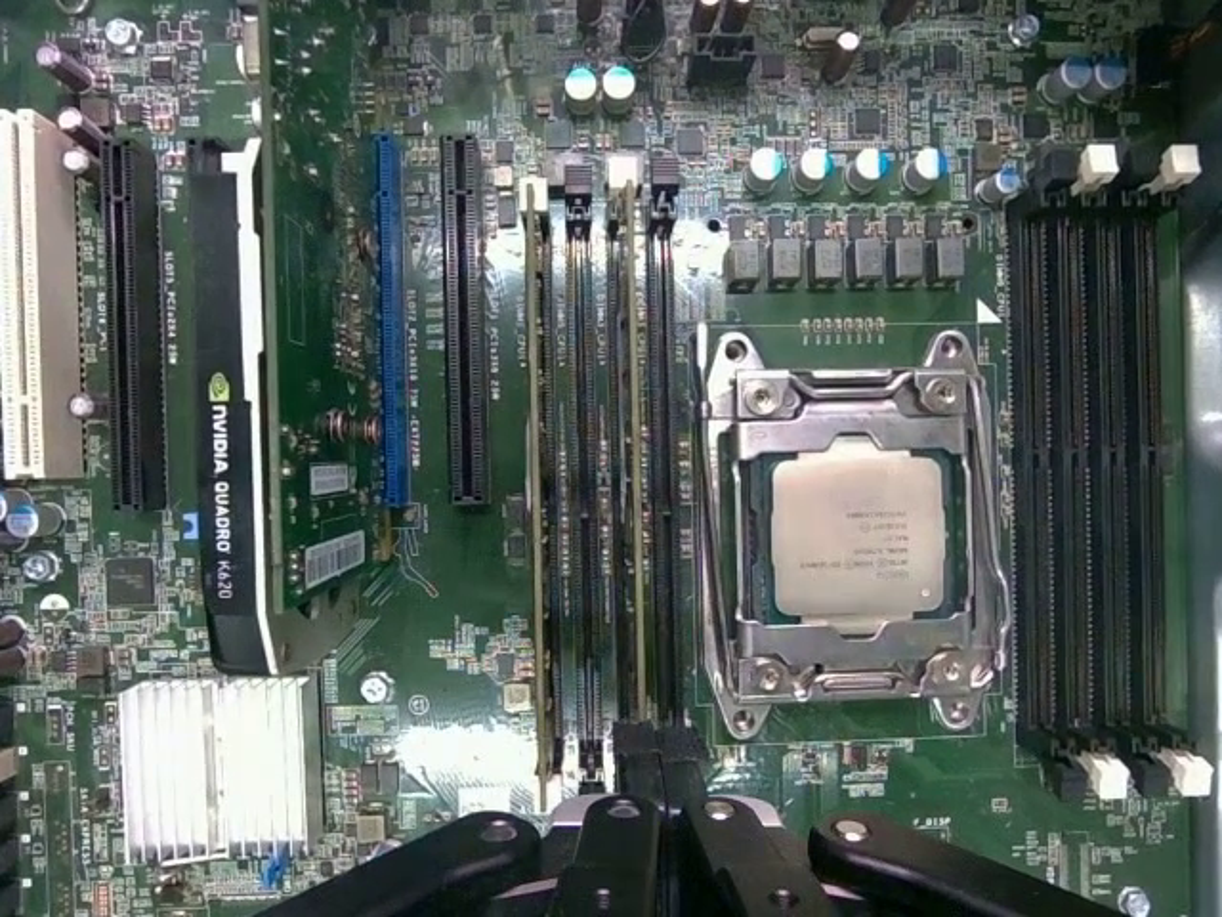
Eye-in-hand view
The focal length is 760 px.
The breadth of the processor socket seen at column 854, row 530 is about 44 millimeters.
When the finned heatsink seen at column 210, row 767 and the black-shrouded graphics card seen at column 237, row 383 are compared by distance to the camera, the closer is the black-shrouded graphics card.
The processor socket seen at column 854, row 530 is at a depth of 187 millimeters.
